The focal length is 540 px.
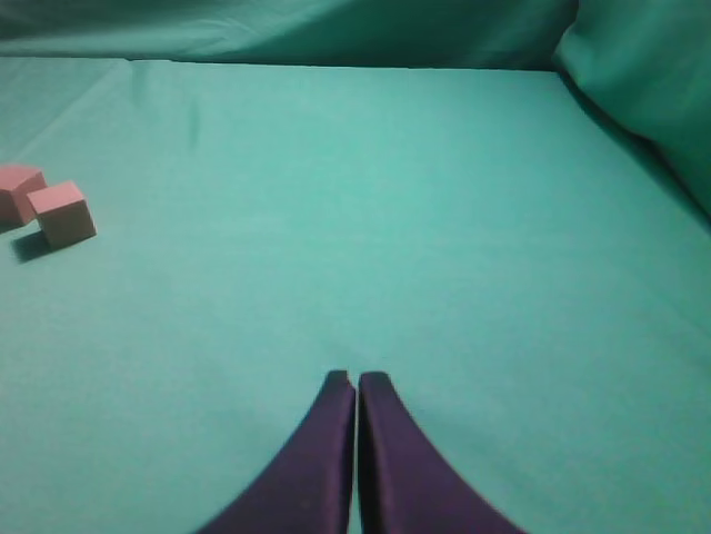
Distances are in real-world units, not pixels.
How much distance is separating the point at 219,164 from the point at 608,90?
1.222ft

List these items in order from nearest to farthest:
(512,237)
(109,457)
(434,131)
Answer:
(109,457) → (512,237) → (434,131)

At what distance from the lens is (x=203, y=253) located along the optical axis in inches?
13.81

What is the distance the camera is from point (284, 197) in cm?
40.5

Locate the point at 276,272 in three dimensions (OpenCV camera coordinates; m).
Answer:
(-0.051, 0.016, 0.337)

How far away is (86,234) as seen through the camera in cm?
36.5

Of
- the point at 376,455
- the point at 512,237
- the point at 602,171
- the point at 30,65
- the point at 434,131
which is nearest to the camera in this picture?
the point at 376,455

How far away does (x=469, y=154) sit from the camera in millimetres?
462

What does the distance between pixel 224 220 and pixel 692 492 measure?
30.1cm

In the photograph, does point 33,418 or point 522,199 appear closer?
point 33,418

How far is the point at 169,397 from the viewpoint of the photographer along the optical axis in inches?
10.33

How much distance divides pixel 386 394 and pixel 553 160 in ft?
1.301

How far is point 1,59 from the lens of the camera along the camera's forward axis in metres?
0.658

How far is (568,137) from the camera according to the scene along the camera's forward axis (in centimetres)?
48.8

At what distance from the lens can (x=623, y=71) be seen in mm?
501

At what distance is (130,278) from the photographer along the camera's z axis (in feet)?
1.084

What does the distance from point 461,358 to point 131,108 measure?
0.420m

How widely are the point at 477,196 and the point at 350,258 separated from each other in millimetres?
120

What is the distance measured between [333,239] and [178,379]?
0.137 metres

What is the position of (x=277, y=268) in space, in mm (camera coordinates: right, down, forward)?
(-50, 14, 339)

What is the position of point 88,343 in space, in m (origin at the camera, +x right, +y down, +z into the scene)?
(-0.141, 0.050, 0.288)

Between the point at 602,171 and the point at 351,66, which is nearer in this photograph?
the point at 602,171

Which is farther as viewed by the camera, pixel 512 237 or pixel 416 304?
pixel 512 237
